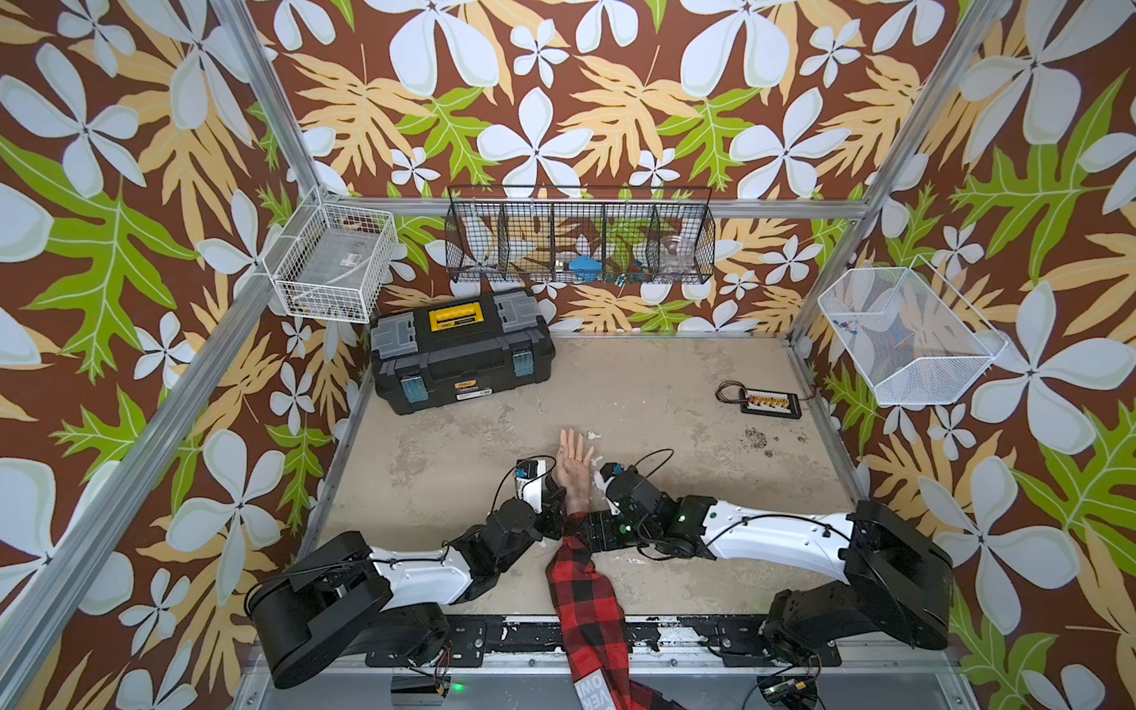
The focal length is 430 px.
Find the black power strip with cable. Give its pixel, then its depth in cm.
(771, 403), 107.0 cm
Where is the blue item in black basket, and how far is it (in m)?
(587, 269), 0.958 m
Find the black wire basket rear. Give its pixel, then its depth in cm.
(529, 235), 99.2 cm
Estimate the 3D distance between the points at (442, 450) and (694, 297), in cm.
76.2
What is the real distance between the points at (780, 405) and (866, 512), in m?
0.636
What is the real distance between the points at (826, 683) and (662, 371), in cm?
70.6
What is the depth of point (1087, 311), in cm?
54.6
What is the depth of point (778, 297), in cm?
117.7
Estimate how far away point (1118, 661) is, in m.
0.519
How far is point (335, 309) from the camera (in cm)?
80.4
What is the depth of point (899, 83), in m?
0.787
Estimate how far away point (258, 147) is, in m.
0.781
